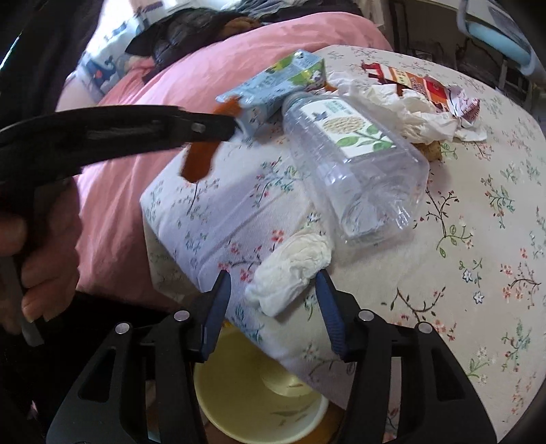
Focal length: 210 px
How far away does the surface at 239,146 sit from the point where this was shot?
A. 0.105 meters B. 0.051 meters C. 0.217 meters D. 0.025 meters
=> C. 0.217 meters
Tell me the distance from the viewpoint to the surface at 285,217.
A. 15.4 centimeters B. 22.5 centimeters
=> A. 15.4 centimeters
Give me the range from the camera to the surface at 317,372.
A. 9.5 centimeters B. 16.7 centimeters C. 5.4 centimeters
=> A. 9.5 centimeters
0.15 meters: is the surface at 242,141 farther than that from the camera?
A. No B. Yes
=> B. Yes
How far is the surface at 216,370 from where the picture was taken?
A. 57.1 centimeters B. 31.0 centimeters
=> B. 31.0 centimeters
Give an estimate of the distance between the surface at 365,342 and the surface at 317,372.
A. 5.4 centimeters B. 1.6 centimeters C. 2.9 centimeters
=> A. 5.4 centimeters
